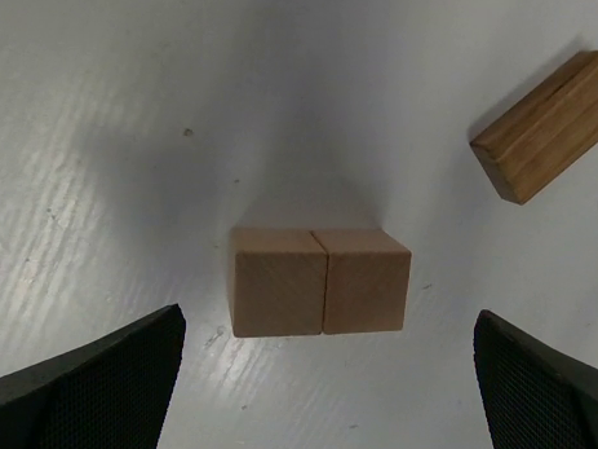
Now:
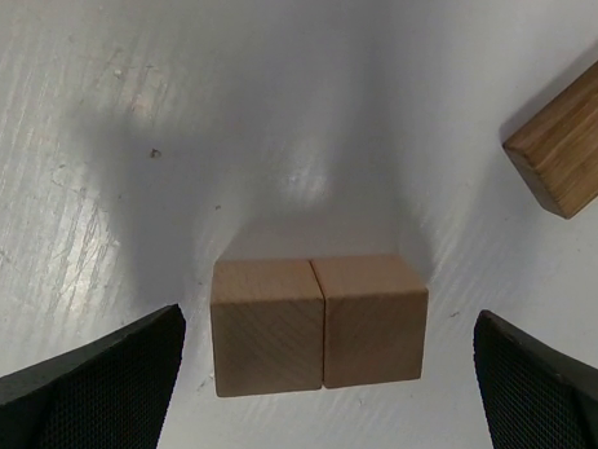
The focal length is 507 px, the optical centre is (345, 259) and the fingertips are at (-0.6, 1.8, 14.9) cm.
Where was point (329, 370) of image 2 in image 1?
[328, 317]
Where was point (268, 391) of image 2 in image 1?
[277, 333]
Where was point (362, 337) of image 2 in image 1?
[357, 288]
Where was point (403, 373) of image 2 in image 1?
[389, 321]
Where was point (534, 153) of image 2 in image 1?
[495, 148]
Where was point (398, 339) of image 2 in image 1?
[385, 292]
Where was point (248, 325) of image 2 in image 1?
[265, 273]
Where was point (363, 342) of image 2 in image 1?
[357, 293]
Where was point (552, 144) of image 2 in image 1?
[509, 141]
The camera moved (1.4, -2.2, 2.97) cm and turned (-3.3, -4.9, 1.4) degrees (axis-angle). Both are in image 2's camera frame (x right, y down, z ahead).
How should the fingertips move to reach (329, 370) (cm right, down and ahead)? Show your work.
Same point in image 1: (328, 317)
Lens distortion: small
Without the rotation = (328, 317) rotated by (3.3, 4.9, -1.4) degrees = (372, 287)
Disparity in y = 287 − 370 = -83 px
Pixels from centre = 287 − 259 = 28 px
Depth = (focal length × move down − pixels from centre × move ahead) / disparity = (507 × (-2.2) − 28 × 2.97) / (-83) = (-1115.4 − 83.16) / (-83) = -1198.56 / (-83) = 14.4 cm
Right of the camera = (x − centre x) × depth / focal length = (329 − 345) × 14.4 / 507 = -0.5 cm
Down from the camera = (y − centre y) × depth / focal length = (370 − 259) × 14.4 / 507 = 3.2 cm
From the fingertips = (right, down, depth) − fingertips = (-0.5, 3.2, 14.4) − (-0.6, 1.8, 14.9) = (0.1, 1.4, -0.5) cm
Would closing now pinch that exact spot? yes
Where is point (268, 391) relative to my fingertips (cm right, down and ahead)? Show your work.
Same point in image 1: (277, 333)
Lens distortion: small
Without the rotation = (277, 333) rotated by (3.3, 4.9, -1.4) degrees = (323, 304)
Disparity in y = 304 − 391 = -87 px
Pixels from centre = 304 − 259 = 45 px
Depth = (focal length × move down − pixels from centre × move ahead) / disparity = (507 × (-2.2) − 45 × 2.97) / (-87) = (-1115.4 − 133.65) / (-87) = -1249.05 / (-87) = 14.4 cm
Right of the camera = (x − centre x) × depth / focal length = (268 − 345) × 14.4 / 507 = -2.2 cm
Down from the camera = (y − centre y) × depth / focal length = (391 − 259) × 14.4 / 507 = 3.7 cm
From the fingertips = (right, down, depth) − fingertips = (-2.2, 3.7, 14.4) − (-0.6, 1.8, 14.9) = (-1.6, 1.9, -0.5) cm
Would closing now pinch that exact spot? yes
